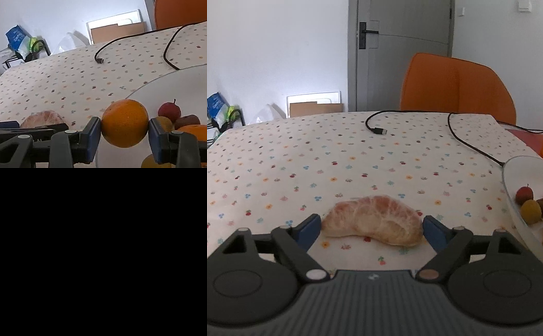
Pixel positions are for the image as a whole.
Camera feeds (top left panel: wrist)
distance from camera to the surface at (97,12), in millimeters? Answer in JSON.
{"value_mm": 1717}
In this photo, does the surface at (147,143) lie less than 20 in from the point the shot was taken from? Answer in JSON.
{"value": true}
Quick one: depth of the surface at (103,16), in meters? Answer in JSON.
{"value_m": 1.719}
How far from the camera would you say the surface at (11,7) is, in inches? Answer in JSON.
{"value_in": 73.9}
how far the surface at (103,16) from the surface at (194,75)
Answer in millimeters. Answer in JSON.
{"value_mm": 1578}
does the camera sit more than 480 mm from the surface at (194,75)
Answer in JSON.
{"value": false}
